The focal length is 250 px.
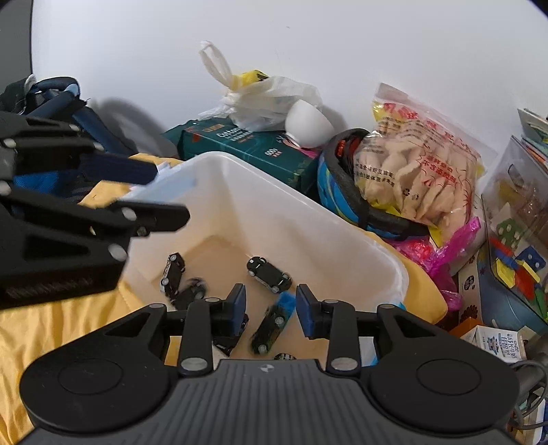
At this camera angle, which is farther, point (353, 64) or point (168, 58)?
point (168, 58)

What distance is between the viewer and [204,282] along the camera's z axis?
0.330 m

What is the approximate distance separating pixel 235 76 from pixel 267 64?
17.4 centimetres

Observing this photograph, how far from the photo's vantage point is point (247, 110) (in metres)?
0.436

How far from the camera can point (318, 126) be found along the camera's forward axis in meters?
0.420

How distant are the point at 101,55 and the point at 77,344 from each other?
114.4cm

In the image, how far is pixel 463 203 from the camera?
0.945 feet

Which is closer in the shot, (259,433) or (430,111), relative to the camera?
(259,433)

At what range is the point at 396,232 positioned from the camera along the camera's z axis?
36.6 centimetres

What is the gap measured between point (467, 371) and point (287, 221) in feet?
0.827

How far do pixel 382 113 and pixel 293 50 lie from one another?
229 millimetres

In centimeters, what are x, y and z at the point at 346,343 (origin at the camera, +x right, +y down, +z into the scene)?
(2.2, 3.3, 6.8)

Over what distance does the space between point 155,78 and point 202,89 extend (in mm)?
207

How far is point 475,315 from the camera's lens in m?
0.317

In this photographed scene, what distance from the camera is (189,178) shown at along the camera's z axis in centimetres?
28.6

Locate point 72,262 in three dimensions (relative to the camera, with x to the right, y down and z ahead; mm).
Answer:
(-61, 10, 61)

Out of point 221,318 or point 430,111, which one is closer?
point 221,318

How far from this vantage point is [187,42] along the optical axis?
52.5 centimetres

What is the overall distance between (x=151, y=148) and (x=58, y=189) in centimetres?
46.3

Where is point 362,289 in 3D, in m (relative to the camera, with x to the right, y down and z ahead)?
(0.100, 0.064, 0.260)

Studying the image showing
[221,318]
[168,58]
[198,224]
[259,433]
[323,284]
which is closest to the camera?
[259,433]

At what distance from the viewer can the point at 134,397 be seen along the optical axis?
0.130 feet

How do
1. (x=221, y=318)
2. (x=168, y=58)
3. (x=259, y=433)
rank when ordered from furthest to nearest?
1. (x=168, y=58)
2. (x=221, y=318)
3. (x=259, y=433)
